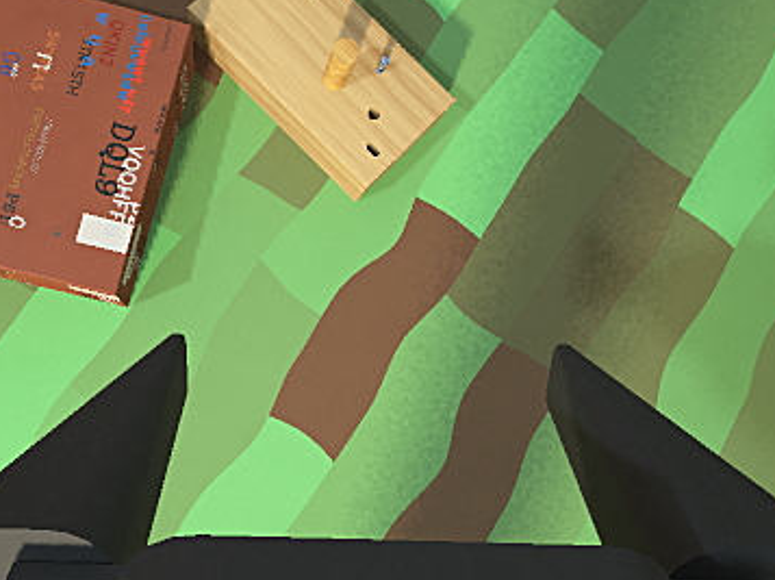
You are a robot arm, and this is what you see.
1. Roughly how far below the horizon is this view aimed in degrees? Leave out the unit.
76
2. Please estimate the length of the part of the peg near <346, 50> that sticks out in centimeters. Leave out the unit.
4
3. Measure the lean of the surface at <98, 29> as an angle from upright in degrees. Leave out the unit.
90
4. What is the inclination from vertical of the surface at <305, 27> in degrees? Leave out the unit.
90
